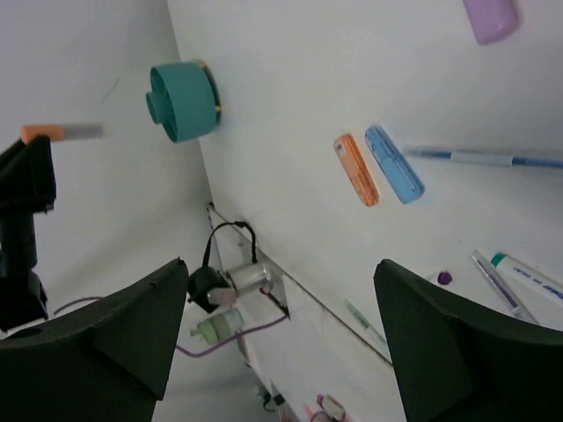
Is the lilac highlighter at pixel (x=493, y=18) sitting left or right of the orange highlighter at pixel (x=347, y=149) in the photo?
Right.
Against the lilac highlighter at pixel (x=493, y=18), is the orange highlighter at pixel (x=347, y=149) nearer to or farther from the camera? Reply closer or farther.
Farther.
The blue highlighter at pixel (x=399, y=173) stays put; if you carried the lilac highlighter at pixel (x=493, y=18) there, would you move it right or left across the image?
Left.
Okay, so there's the lilac highlighter at pixel (x=493, y=18). Is the blue highlighter at pixel (x=399, y=173) closer to the camera than that, or farther?
Farther.
